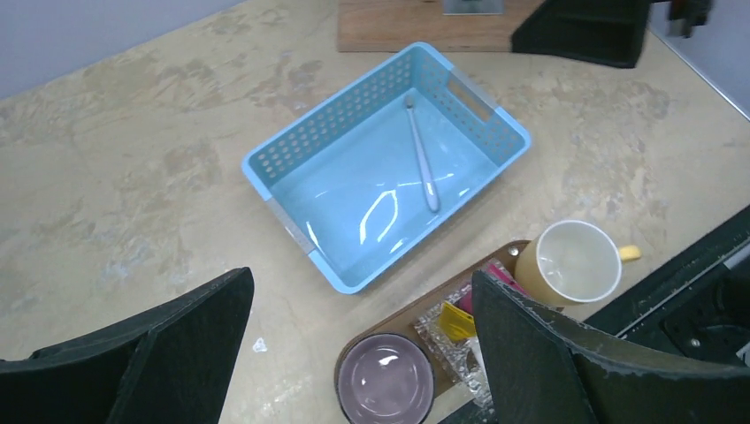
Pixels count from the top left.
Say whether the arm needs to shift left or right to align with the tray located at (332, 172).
Left.
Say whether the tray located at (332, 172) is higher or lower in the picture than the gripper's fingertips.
Higher.
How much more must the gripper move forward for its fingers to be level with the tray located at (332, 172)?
Roughly 31.8 centimeters.
